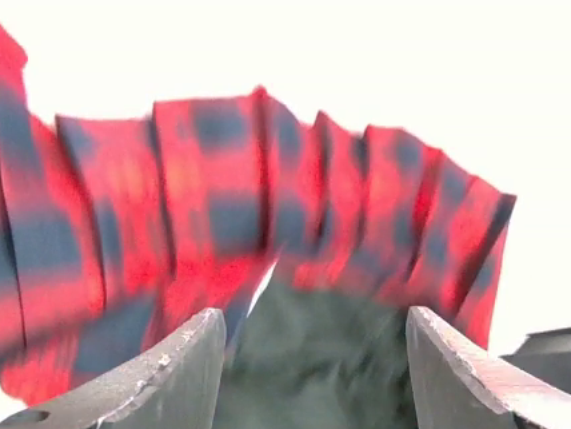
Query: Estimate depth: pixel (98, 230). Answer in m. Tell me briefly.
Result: About 0.379 m from the camera.
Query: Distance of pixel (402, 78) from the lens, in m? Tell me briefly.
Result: Around 0.611 m.
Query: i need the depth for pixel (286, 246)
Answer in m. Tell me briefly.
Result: 0.453 m.
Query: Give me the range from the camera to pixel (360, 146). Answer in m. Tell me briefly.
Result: 0.532 m or so.
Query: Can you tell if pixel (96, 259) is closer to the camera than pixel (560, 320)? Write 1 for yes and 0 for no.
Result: 1
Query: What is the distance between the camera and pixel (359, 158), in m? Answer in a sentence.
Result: The camera is 0.522 m from pixel (359, 158).
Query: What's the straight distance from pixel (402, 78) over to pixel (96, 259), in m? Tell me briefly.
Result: 0.407 m
